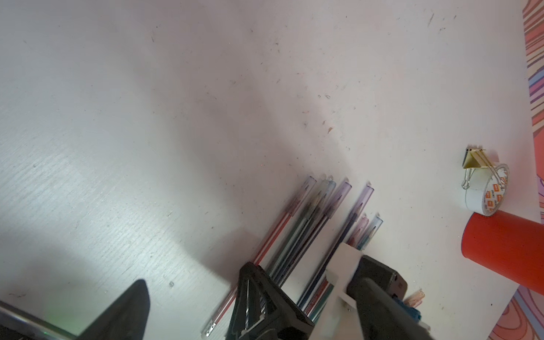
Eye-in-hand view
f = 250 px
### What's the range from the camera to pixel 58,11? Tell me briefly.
About 14.5 centimeters from the camera.

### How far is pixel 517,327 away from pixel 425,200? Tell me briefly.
approx 64.7 centimeters

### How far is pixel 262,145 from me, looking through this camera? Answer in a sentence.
It's roughly 24.5 centimeters from the lens.

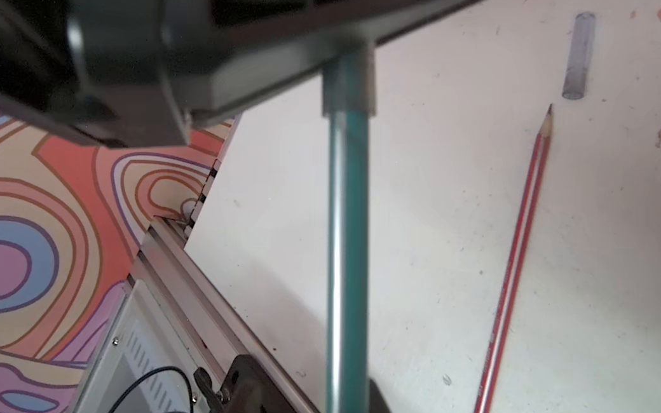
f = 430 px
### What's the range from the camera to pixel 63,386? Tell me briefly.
About 51.2 centimeters from the camera.

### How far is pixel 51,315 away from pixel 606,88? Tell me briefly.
approx 53.9 centimeters

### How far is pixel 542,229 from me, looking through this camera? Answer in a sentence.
It's roughly 24.7 centimeters from the lens.

